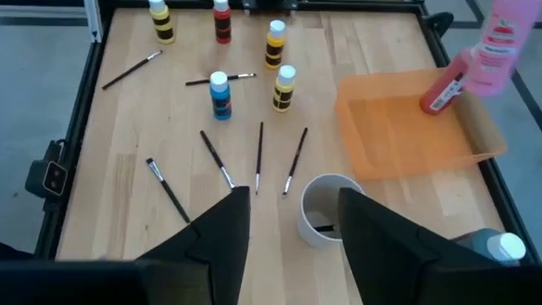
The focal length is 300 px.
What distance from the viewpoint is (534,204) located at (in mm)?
1476

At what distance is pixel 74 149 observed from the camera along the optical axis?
0.510m

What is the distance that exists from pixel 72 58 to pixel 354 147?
1.768m

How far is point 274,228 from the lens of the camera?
47.9cm

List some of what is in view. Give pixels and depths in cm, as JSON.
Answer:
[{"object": "smaller reddish bottle", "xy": [443, 93], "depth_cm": 55.1}]

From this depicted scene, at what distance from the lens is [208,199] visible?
1.609 ft

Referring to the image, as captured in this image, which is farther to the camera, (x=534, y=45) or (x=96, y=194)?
(x=534, y=45)

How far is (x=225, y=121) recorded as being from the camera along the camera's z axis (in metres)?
0.559

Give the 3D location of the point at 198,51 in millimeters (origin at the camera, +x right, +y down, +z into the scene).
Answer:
(-153, -213, 630)

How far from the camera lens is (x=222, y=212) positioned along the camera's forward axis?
0.267 ft

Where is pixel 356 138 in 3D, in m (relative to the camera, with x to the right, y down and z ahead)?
(0.139, -0.023, 0.494)

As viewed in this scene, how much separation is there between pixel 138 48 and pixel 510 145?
1871 mm

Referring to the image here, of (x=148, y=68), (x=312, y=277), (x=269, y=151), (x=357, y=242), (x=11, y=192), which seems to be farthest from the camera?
(x=11, y=192)

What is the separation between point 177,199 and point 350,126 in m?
0.309

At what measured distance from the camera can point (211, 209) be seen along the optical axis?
8.5 centimetres

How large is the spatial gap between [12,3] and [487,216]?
3.404ft

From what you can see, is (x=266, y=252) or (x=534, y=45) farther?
(x=534, y=45)

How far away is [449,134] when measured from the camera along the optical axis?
585 mm
